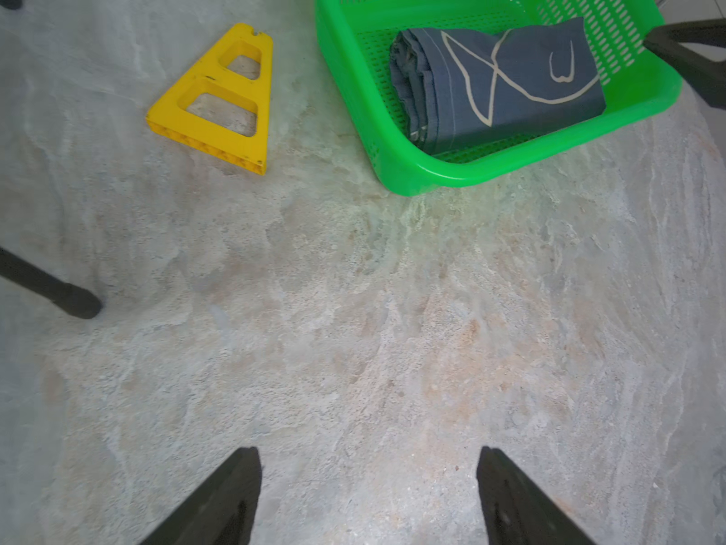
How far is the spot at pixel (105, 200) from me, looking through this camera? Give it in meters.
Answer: 0.24 m
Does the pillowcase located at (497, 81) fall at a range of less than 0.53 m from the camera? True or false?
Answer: true
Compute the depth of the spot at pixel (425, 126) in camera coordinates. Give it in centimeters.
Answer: 28 cm
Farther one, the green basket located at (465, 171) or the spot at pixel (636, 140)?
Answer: the spot at pixel (636, 140)
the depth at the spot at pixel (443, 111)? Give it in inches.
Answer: 11 in
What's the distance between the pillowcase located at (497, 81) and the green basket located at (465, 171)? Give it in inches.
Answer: 6 in
